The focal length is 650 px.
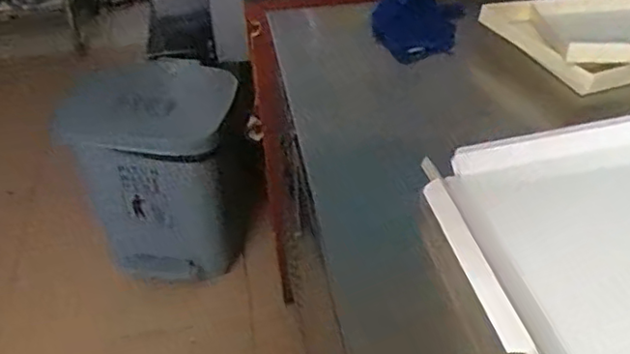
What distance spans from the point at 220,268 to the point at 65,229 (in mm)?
403

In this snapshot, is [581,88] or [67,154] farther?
[67,154]

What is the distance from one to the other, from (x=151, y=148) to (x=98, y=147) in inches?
5.52

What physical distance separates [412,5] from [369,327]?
745mm

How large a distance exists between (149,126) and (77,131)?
0.605 feet

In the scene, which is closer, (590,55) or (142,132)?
(590,55)

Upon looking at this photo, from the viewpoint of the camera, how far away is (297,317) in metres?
1.53

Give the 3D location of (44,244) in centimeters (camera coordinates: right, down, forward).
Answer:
(-68.4, 17.0, 165.7)

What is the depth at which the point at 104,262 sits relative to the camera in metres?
1.63

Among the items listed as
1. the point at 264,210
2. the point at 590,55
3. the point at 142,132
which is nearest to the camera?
the point at 590,55

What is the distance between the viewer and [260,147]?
1.37 metres

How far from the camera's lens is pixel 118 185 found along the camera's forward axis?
1495mm

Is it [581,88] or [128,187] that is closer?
[581,88]

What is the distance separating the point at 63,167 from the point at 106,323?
1.362 ft

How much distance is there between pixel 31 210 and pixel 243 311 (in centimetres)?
59.2

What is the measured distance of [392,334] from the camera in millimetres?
1455

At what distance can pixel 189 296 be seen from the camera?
1628mm

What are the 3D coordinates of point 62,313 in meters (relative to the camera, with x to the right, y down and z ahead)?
(-0.643, 0.348, 1.666)

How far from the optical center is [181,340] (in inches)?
64.69

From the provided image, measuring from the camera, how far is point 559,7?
96.8 cm

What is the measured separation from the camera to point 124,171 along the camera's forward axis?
145.3 cm

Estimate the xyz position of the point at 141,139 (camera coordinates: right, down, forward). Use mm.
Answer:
(-362, -78, 1365)

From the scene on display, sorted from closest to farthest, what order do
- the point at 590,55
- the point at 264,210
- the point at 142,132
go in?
the point at 590,55, the point at 142,132, the point at 264,210
